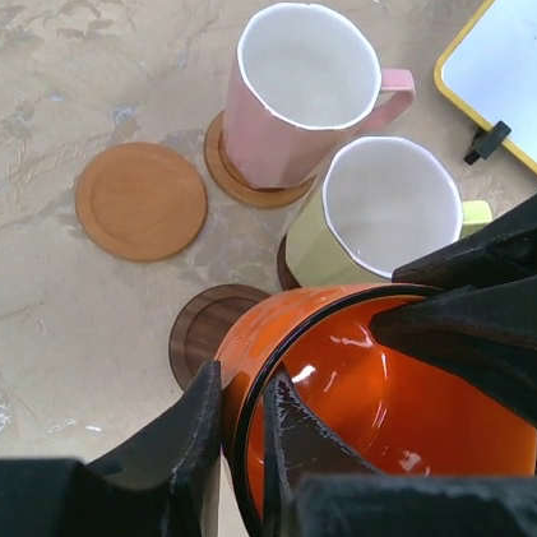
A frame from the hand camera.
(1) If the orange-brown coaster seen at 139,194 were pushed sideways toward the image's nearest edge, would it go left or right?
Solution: left
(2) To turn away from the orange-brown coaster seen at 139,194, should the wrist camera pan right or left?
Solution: right
